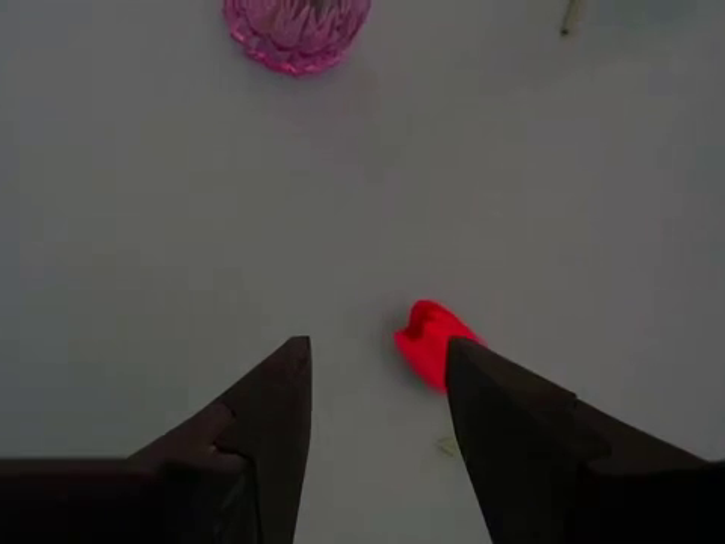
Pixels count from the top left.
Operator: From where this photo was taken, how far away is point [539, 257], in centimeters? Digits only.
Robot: 28.3
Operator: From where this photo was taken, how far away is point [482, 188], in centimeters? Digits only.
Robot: 27.8
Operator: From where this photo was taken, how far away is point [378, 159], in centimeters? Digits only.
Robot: 25.5
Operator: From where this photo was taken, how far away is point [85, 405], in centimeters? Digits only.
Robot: 18.2
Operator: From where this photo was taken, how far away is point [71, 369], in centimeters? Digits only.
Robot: 18.3
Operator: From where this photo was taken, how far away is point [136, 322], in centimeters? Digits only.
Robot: 19.6
